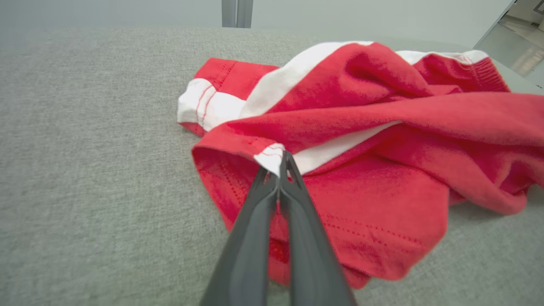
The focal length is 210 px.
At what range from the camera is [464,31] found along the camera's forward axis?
2.481 feet

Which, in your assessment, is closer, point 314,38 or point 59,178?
point 59,178

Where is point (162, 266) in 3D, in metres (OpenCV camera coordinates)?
(-0.046, 0.051, 0.085)

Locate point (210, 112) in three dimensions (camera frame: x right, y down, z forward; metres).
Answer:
(-0.037, -0.020, 0.124)

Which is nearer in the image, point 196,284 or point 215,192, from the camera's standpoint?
point 196,284

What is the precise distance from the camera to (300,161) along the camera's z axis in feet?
0.359

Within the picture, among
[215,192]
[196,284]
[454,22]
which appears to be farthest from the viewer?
[454,22]

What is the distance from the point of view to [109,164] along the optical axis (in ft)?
0.353

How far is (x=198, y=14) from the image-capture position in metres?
0.484

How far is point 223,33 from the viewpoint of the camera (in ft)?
0.773

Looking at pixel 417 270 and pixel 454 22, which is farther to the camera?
pixel 454 22

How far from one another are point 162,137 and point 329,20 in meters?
0.626

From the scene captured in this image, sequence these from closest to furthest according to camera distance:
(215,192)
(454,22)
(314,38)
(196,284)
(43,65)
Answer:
(196,284)
(215,192)
(43,65)
(314,38)
(454,22)

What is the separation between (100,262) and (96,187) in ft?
0.119

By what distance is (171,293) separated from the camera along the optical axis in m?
0.080

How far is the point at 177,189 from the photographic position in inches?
4.15

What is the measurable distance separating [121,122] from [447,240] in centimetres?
20.6

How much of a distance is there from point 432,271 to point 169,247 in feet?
0.427

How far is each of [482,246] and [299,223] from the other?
132mm

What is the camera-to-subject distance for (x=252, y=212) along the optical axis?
67 mm

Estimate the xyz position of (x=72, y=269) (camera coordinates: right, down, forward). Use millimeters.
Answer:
(-81, 50, 78)

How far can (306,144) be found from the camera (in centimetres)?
10.7

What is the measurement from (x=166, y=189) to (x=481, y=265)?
0.585 feet
